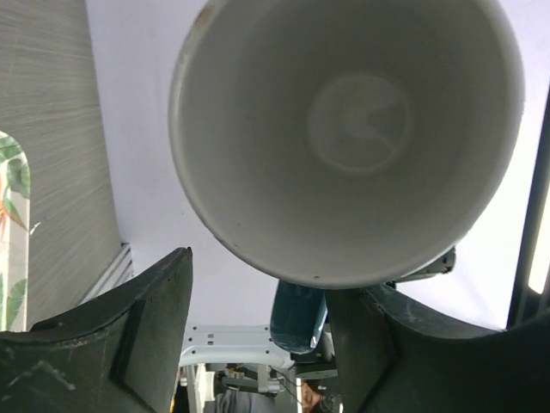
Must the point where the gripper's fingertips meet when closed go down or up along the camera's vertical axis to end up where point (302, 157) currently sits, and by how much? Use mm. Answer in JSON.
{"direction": "up", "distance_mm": 36}

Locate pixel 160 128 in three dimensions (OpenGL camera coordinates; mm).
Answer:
(-232, 157, -742)

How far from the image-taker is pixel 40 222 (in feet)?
1.59

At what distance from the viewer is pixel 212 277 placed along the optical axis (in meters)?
0.86

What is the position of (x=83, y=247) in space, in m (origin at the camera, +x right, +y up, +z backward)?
(-0.322, -0.069, -0.611)

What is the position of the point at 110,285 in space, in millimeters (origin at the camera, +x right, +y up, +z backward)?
(-322, -154, -712)

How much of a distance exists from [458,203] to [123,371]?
8.5 cm

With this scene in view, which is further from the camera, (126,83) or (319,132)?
(126,83)

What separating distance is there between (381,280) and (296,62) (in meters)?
0.07

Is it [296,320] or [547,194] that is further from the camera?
[547,194]

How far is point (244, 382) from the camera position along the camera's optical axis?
1.35 meters

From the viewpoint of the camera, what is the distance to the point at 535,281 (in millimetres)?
2337

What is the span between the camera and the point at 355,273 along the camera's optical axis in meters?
0.10

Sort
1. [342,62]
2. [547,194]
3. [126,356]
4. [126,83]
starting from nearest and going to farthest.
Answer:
1. [126,356]
2. [342,62]
3. [126,83]
4. [547,194]

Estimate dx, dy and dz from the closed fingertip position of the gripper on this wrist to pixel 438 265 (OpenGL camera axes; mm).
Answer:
(143, -30, -162)

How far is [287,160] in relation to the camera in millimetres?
127

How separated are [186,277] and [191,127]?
61 mm

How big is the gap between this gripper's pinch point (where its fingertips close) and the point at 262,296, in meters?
0.76

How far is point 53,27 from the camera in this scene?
21.08 inches

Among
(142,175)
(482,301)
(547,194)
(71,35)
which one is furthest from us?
(547,194)

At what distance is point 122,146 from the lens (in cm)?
74.4

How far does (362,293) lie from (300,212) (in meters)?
0.03

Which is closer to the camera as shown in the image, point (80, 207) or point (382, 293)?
point (382, 293)

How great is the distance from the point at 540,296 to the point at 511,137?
2814mm

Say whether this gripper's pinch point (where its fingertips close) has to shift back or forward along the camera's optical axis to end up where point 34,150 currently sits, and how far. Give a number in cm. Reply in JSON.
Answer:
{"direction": "forward", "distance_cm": 32.9}

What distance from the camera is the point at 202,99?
0.10 meters

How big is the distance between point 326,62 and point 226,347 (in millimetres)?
497
